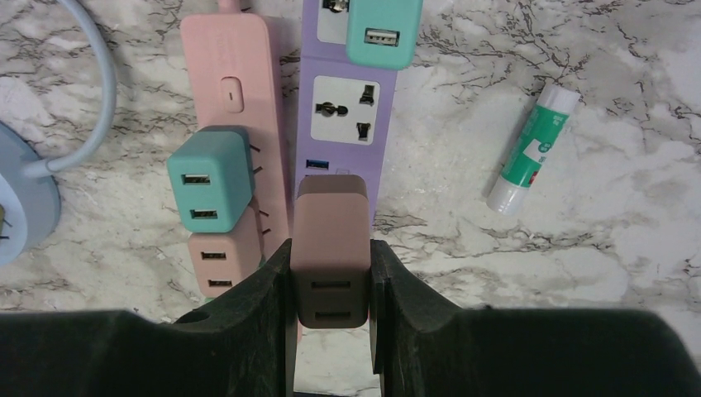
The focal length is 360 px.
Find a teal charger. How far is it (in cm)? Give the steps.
Pixel: (383, 33)
Opposite edges: (347, 30), (416, 35)
Size in pixels = √((416 − 347)² + (35 − 30)²) = 69 px
Actual size ≈ 2.5 cm
Depth = focal length × actual size / size in pixels = 360 × 2.5 / 69 = 13.0 cm
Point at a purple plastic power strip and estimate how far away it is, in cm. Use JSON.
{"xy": [343, 124], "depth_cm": 19.0}
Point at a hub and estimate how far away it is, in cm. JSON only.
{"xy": [21, 206], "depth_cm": 21.7}
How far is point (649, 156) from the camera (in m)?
0.230
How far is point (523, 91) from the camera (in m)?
0.211
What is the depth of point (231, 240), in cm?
17.4
